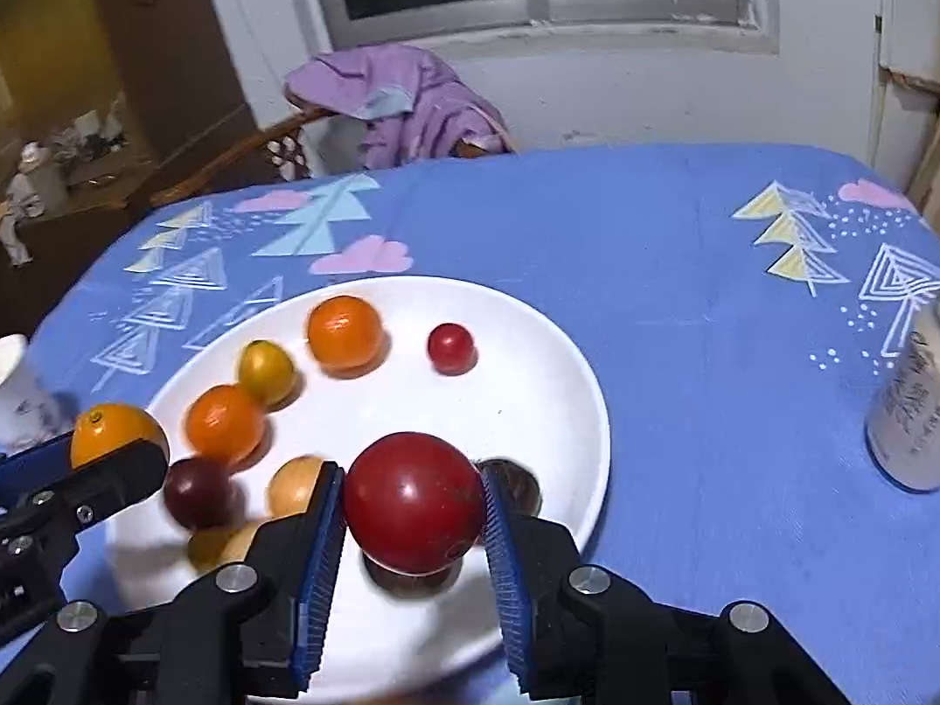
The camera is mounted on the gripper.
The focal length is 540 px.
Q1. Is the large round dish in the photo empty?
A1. No, it holds several items.

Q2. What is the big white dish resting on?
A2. A table with a blue patterned tablecloth

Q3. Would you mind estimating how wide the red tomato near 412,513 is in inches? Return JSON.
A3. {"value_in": 1.2}

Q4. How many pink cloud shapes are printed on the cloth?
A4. There are three pink cloud shapes in view.

